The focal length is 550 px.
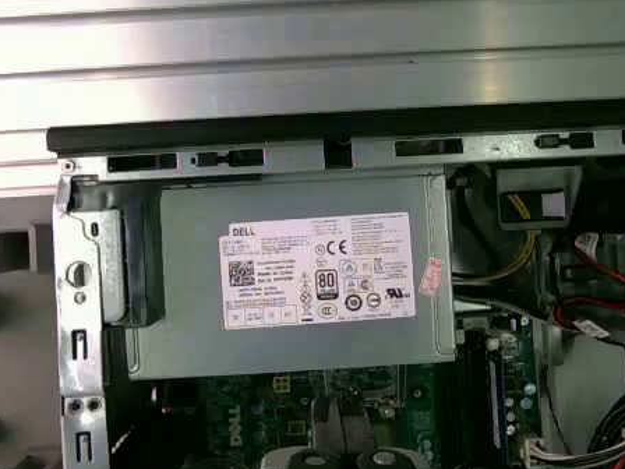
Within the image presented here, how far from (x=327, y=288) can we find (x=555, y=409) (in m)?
0.239

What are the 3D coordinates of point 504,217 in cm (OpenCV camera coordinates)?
(8.0, -0.7, 23.2)

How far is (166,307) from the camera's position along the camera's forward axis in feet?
0.731

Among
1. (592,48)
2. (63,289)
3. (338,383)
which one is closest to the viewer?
(63,289)

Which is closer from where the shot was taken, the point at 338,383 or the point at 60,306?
the point at 60,306

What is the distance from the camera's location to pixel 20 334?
37.4cm

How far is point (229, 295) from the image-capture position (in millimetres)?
224

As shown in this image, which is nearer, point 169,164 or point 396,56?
point 169,164

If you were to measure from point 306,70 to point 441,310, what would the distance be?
0.723 feet

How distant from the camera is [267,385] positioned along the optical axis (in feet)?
1.190

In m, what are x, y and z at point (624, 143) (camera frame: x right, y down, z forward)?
(0.125, -0.037, 0.218)

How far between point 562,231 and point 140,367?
251 millimetres

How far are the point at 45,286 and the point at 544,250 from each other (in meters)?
0.339

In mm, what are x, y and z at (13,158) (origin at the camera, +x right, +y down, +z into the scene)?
(-208, -53, 377)

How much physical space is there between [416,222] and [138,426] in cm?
16.0

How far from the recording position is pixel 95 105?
1.239 ft

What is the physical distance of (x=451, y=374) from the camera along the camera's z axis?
14.55 inches

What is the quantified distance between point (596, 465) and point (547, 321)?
86 mm

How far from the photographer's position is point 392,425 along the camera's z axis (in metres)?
0.369

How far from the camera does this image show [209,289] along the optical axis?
0.223 m

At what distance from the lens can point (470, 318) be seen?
371mm

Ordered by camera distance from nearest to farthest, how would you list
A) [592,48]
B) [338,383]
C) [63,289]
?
[63,289]
[338,383]
[592,48]
